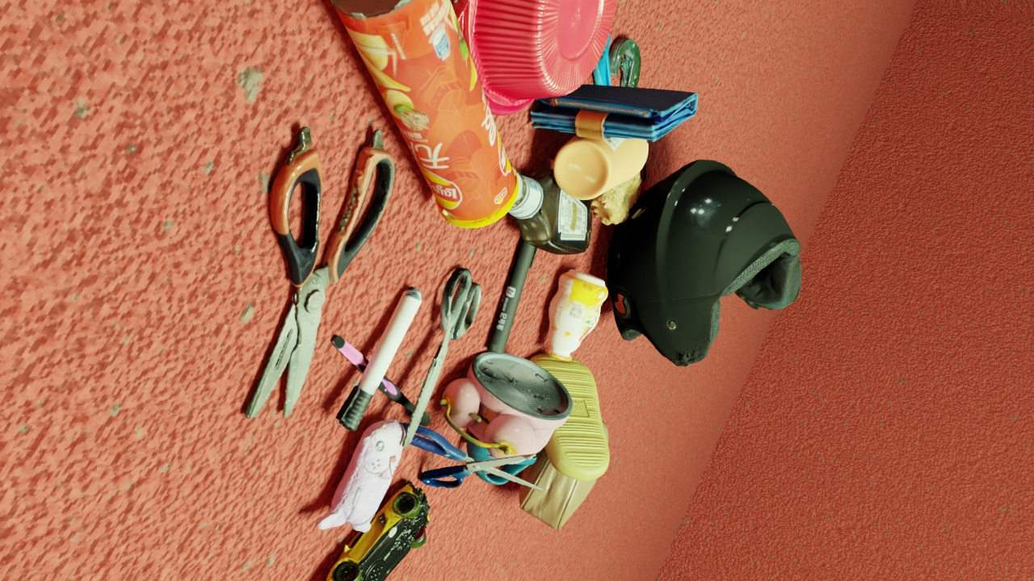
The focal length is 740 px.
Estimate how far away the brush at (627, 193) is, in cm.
85.6
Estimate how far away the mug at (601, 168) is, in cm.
76.0
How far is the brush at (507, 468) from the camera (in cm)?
88.5
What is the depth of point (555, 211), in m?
0.720
